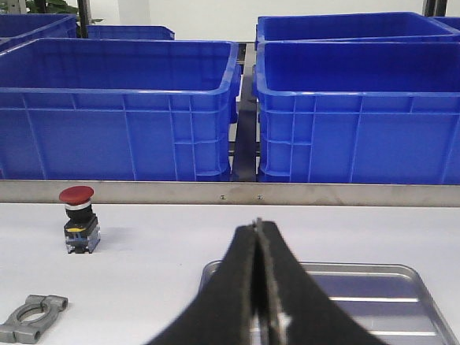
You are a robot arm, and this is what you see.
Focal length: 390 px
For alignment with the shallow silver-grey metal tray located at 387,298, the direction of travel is right.
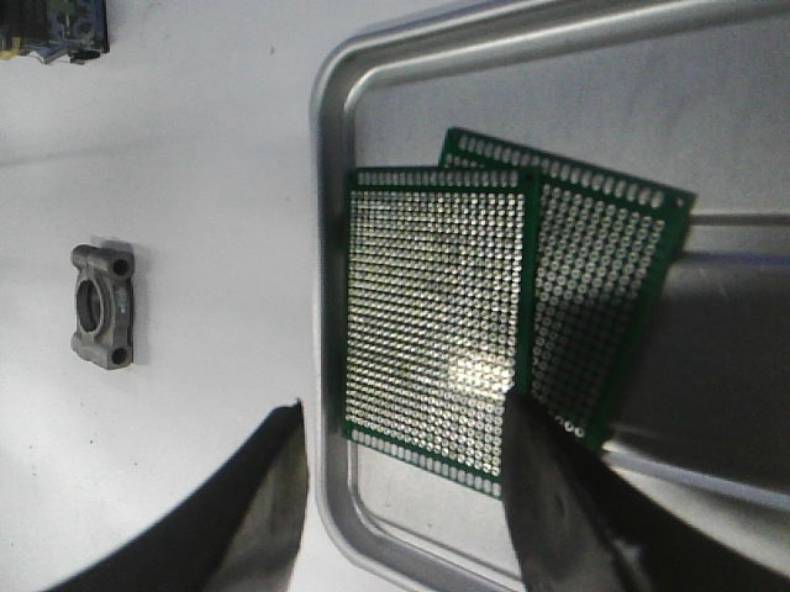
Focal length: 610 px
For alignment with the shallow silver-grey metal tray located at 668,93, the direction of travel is right.
